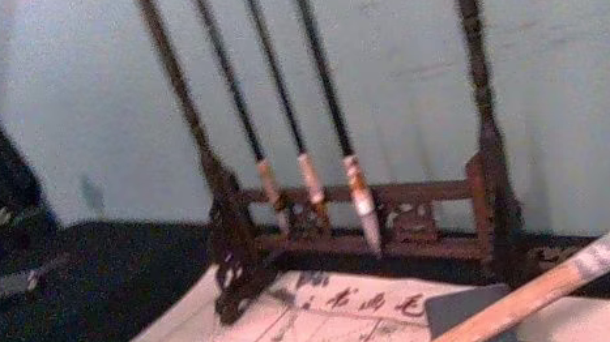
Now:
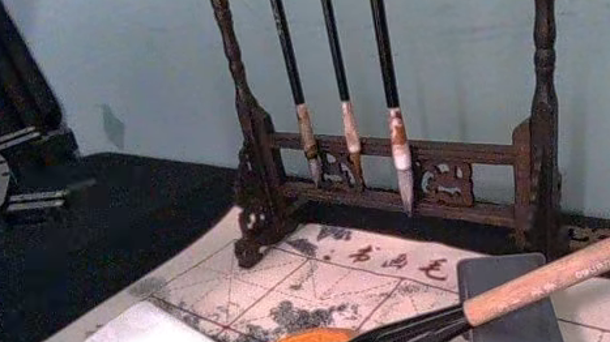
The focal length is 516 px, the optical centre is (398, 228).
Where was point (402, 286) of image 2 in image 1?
[381, 327]
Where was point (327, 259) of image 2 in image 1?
[306, 306]
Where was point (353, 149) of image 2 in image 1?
[316, 199]
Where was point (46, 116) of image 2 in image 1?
[25, 191]
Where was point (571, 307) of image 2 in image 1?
[544, 330]
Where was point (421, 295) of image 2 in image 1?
[399, 334]
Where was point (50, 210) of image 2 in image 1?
[25, 293]
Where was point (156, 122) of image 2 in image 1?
[131, 186]
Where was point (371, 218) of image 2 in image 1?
[346, 261]
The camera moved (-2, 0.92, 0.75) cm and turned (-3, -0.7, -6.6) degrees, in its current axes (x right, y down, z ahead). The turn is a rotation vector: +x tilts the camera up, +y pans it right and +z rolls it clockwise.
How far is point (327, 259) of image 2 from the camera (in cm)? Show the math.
In image 1: (306, 306)
Lens distortion: small
Corrected for the turn = (306, 306) rotated by (3, 0.7, 6.6) degrees = (306, 268)
Shift in x = 306 - 327 = -21 px
Pixels from centre = 306 - 398 = -92 px
Depth = (focal length * move right - pixels from centre * move ahead) / shift = (516 * (-2) - (-92) * 0.75) / (-21) = (-1032 - (-69)) / (-21) = -963 / (-21) = 45.9 cm
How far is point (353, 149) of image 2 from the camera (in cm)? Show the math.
In image 1: (316, 199)
Lens distortion: small
Corrected for the turn = (316, 199) rotated by (3, 0.7, 6.6) degrees = (328, 163)
Shift in x = 328 - 353 = -25 px
Pixels from centre = 328 - 398 = -70 px
Depth = (focal length * move right - pixels from centre * move ahead) / shift = (516 * (-2) - (-70) * 0.75) / (-25) = (-1032 - (-52.5)) / (-25) = -979.5 / (-25) = 39.2 cm
